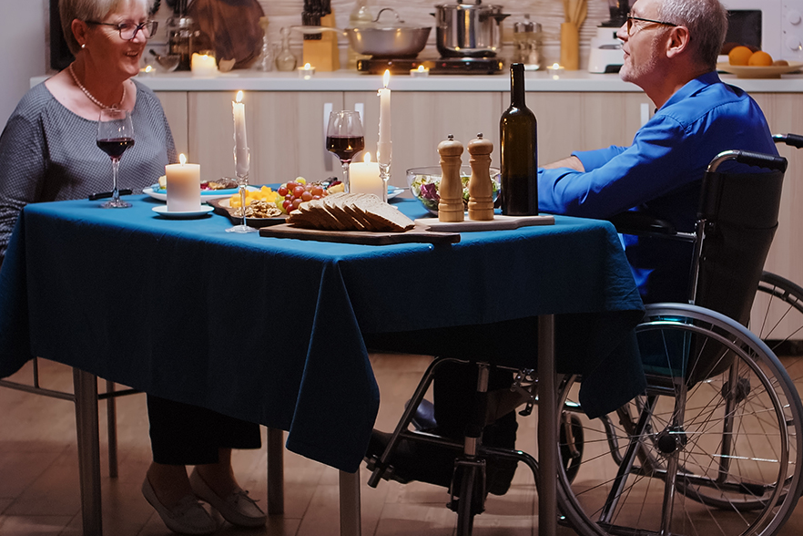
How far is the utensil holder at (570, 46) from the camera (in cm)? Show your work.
Edges: (569, 22), (569, 70)
Real span ≈ 18.0 cm
Apparent span = 70 - 22 = 48 px
Focal length ≈ 1240 px
Depth = focal length · real span / apparent span = 1240 · 18.0 / 48 = 465.0 cm
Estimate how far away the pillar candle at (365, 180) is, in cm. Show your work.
Edges: (366, 152), (385, 201)
Real span ≈ 9.6 cm
Apparent span = √((385 - 366)² + (201 - 152)²) = 53 px
Depth = focal length · real span / apparent span = 1240 · 9.6 / 53 = 224.6 cm
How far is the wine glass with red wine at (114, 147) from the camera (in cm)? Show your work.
Edges: (114, 108), (114, 208)
Real span ≈ 19.7 cm
Apparent span = 208 - 108 = 100 px
Depth = focal length · real span / apparent span = 1240 · 19.7 / 100 = 244.3 cm
